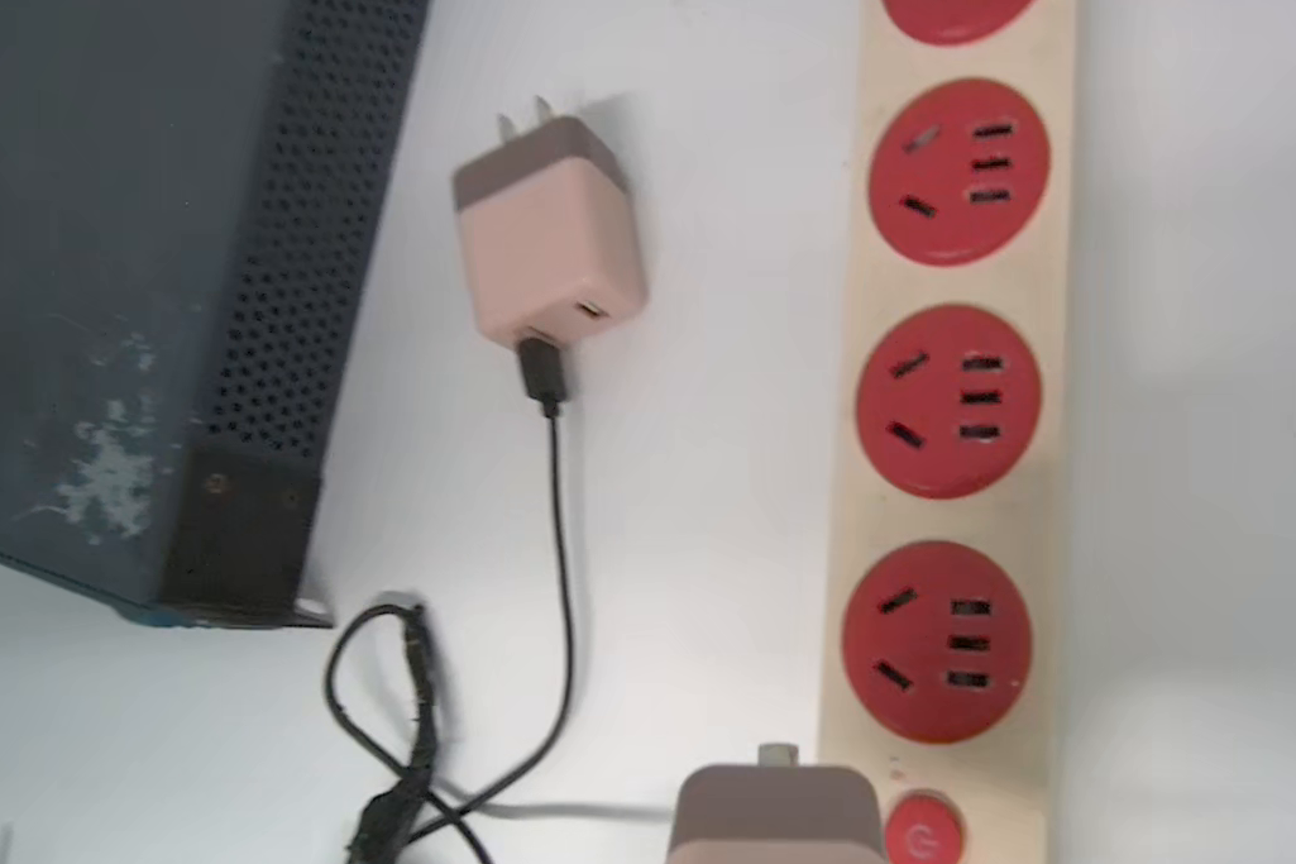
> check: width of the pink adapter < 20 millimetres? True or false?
False
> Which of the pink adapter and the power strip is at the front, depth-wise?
The power strip
